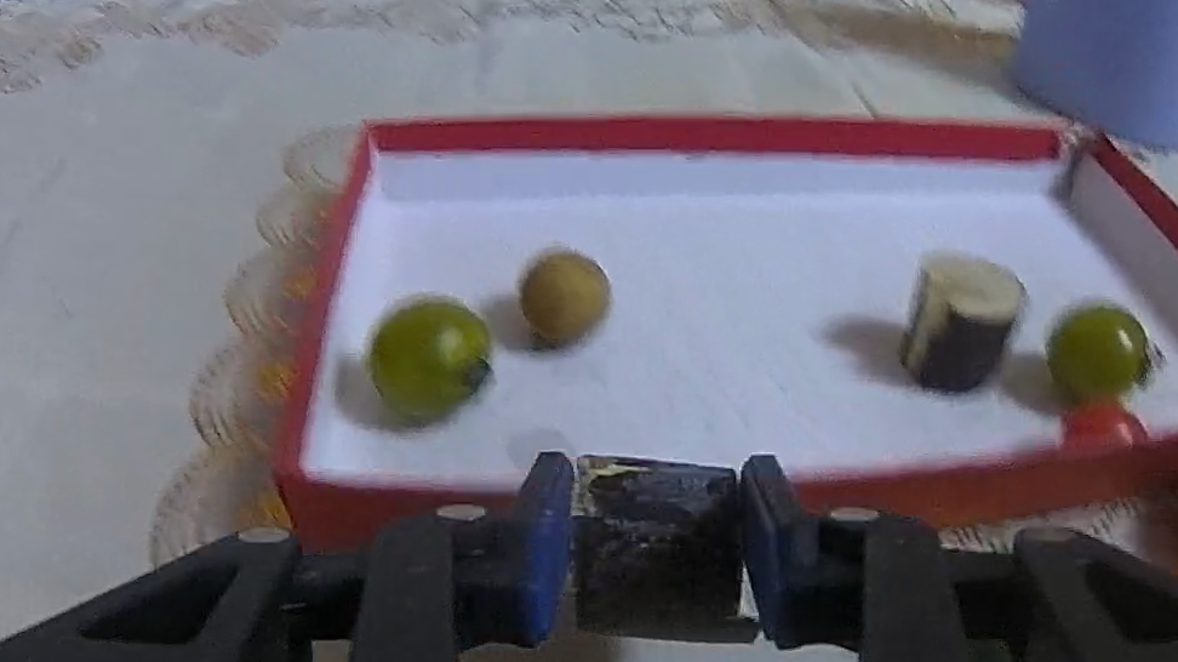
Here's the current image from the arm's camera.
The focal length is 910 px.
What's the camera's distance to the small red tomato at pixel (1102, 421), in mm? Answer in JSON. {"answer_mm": 229}
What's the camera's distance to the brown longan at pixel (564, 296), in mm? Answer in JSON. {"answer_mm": 262}
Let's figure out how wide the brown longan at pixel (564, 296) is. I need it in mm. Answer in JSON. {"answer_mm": 27}
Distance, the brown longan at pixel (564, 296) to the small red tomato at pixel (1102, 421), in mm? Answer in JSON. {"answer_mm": 159}
